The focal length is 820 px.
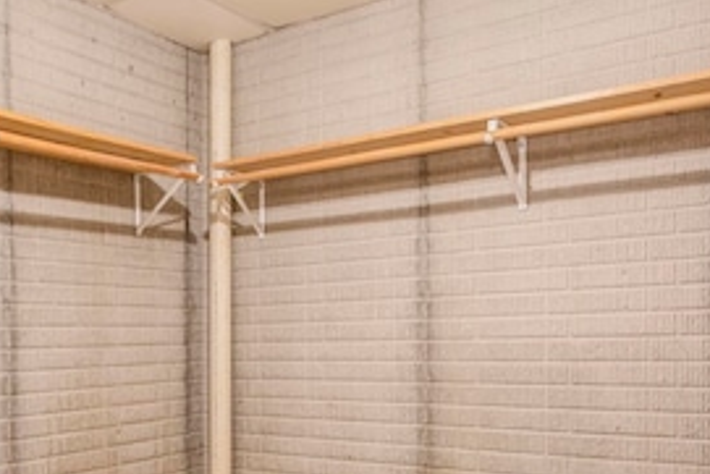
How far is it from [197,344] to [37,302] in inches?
34.7

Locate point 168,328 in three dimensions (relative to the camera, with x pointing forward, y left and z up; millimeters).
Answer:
(3362, 792, -388)

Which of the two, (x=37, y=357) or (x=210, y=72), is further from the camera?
(x=210, y=72)

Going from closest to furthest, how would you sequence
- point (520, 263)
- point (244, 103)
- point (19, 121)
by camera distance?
point (19, 121), point (520, 263), point (244, 103)

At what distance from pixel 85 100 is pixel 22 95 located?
0.96 ft

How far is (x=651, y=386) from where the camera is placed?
8.80 ft

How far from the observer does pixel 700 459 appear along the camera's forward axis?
8.49 feet

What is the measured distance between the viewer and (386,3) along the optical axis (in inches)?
131

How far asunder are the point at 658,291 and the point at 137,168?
1.80 metres

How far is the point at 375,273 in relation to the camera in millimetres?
3208

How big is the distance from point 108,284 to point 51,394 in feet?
1.65

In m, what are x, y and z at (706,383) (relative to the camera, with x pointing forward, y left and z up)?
(2.61, -1.04, -0.46)

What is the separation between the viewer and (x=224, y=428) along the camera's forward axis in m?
3.34

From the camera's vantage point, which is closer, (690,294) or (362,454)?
(690,294)

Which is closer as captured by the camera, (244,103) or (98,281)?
(98,281)

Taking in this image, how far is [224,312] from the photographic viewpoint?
11.1 ft

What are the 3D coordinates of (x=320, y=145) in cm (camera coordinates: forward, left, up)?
(298, 14, 32)

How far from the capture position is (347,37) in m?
3.40

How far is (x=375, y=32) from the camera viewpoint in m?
3.33

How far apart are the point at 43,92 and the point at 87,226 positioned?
503 mm

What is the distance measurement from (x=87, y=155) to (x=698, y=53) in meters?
1.95

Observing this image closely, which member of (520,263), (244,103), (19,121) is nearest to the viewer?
(19,121)

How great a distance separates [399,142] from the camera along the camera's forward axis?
2.94m
